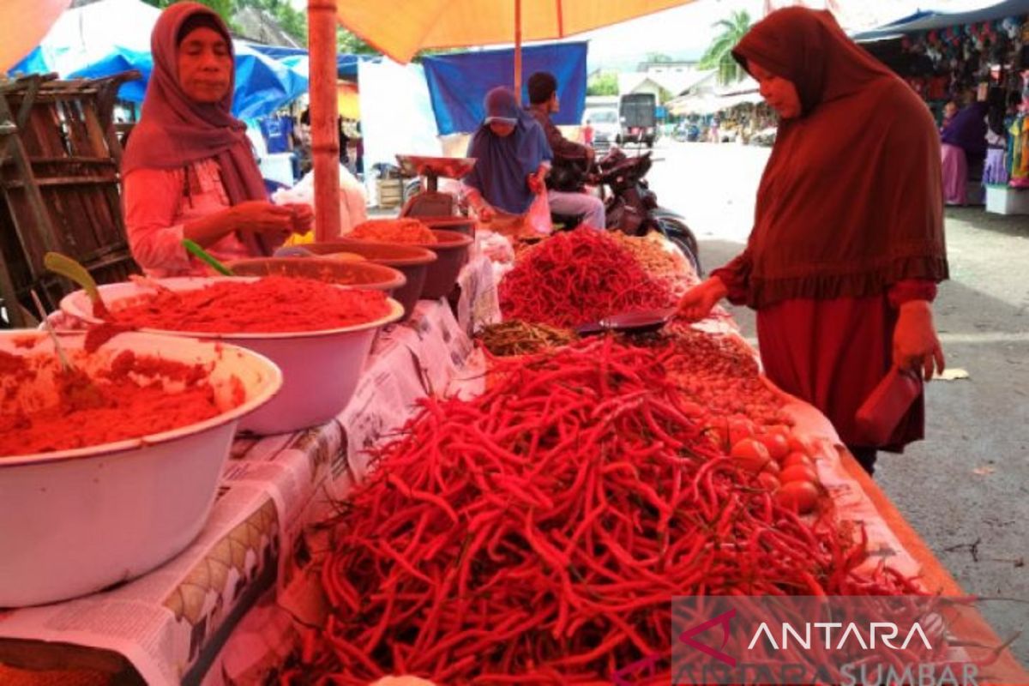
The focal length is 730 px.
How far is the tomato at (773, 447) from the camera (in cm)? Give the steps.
Edges: (764, 433), (782, 459)
Physical size ~ 8.1 cm
Size in pixels = sqrt((782 - 764)**2 + (459 - 433)**2) = 32 px
Depth = focal length * physical size / size in pixels = 730 * 8.1 / 32 = 184.8 cm
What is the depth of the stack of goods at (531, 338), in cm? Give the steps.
Edges: (477, 343), (570, 330)
Physical size ~ 35.4 cm
Size in pixels = sqrt((570 - 477)**2 + (343 - 330)**2) = 94 px
Depth = focal length * physical size / size in pixels = 730 * 35.4 / 94 = 274.9 cm
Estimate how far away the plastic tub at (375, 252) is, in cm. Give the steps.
Edges: (306, 245), (408, 319)
Physical size ~ 34.6 cm
Size in pixels = sqrt((408 - 306)**2 + (319 - 245)**2) = 126 px
Depth = focal length * physical size / size in pixels = 730 * 34.6 / 126 = 200.5 cm
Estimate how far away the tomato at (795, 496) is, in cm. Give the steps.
Edges: (776, 498), (820, 498)
Physical size ~ 9.7 cm
Size in pixels = 820 - 776 = 44 px
Depth = focal length * physical size / size in pixels = 730 * 9.7 / 44 = 160.9 cm
